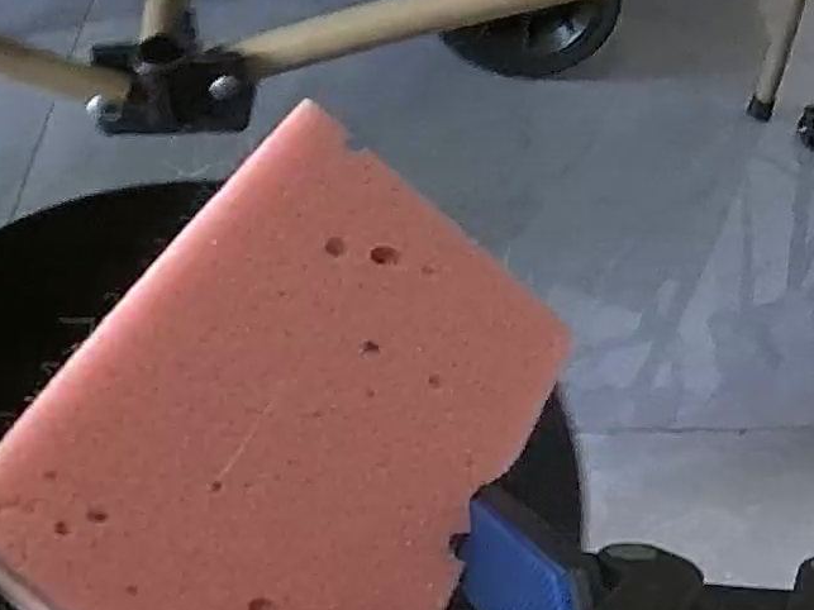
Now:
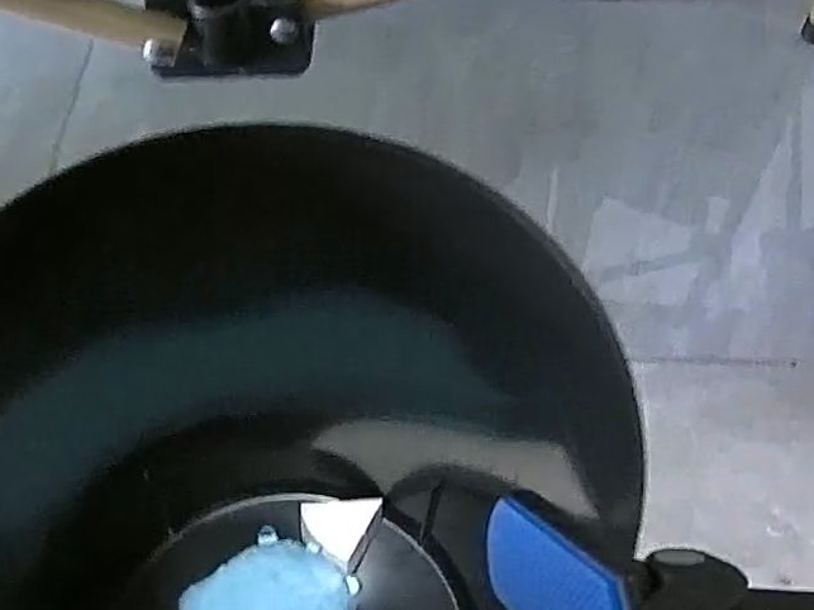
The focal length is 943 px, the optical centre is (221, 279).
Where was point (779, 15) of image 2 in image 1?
[724, 94]
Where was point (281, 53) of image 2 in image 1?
[222, 109]
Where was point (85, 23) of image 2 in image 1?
[35, 78]
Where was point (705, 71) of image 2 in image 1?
[651, 149]
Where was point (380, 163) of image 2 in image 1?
moved
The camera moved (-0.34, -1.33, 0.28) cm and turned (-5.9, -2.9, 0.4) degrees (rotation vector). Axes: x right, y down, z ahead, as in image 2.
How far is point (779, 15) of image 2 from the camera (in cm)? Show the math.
Match in image 1: (724, 94)
Lens distortion: too large to triangulate
Depth ~ 69.1 cm
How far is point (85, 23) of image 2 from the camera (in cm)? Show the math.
Match in image 1: (35, 78)
Lens distortion: too large to triangulate
Depth ~ 27.2 cm
